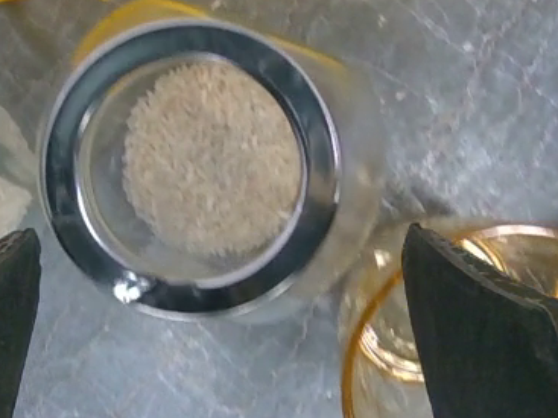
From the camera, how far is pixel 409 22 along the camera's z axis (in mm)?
245

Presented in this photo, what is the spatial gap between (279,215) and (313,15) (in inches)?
4.76

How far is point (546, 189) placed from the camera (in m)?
0.254

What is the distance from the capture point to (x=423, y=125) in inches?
9.83

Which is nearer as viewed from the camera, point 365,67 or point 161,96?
point 161,96

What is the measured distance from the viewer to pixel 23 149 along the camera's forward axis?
0.231 m

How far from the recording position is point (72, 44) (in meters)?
0.242

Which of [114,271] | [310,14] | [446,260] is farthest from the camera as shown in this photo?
[310,14]

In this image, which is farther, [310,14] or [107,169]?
[310,14]

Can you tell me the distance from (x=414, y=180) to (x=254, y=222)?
0.118 m

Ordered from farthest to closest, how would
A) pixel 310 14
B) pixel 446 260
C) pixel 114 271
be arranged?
pixel 310 14 > pixel 114 271 > pixel 446 260

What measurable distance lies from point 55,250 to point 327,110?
15.2cm

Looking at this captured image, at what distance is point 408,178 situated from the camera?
0.252 meters

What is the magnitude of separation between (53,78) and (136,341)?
107 millimetres

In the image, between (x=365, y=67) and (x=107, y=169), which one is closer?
(x=107, y=169)

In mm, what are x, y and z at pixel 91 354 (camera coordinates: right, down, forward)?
(-74, 57, 258)

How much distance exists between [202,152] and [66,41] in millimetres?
125

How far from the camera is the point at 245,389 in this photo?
0.261 metres

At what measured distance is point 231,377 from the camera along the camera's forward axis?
26.0 cm

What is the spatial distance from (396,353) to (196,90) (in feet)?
0.266

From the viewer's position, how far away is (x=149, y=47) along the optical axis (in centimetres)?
14.1

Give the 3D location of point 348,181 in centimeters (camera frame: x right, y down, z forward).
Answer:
(1.6, -0.6, 15.2)

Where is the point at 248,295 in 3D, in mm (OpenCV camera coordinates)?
(-7, 19, 150)
